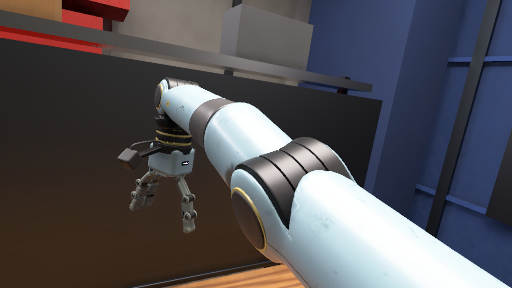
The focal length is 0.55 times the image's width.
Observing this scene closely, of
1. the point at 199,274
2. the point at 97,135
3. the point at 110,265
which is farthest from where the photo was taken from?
the point at 199,274

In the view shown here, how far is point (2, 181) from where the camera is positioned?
0.83 metres

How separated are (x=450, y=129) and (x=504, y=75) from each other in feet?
1.99

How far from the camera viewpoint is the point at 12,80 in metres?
0.79

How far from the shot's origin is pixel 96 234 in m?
0.98

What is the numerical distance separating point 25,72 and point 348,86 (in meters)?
1.23

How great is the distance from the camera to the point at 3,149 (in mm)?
814

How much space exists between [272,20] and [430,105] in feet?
7.34

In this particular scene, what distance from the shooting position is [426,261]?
0.15m

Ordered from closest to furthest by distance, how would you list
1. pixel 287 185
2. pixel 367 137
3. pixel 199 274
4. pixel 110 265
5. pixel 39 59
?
pixel 287 185
pixel 39 59
pixel 110 265
pixel 199 274
pixel 367 137

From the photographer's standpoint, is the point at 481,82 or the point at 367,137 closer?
the point at 367,137

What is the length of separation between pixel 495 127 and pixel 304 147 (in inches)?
118.74

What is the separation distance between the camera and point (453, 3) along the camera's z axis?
2.54 m

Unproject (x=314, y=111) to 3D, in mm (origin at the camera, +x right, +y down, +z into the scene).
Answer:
(268, -149, 1309)

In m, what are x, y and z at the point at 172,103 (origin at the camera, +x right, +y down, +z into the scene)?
(-0.124, -0.060, 0.425)

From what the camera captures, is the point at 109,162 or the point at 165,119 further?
the point at 109,162

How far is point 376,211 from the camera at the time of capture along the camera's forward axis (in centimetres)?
18.8

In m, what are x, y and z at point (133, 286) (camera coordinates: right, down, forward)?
(-0.461, 0.537, 1.076)

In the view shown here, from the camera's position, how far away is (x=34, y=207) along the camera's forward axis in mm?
882

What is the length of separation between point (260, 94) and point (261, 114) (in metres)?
0.87

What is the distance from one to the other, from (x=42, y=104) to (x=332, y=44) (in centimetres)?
288.2

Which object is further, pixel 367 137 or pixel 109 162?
pixel 367 137

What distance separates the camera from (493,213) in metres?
2.38
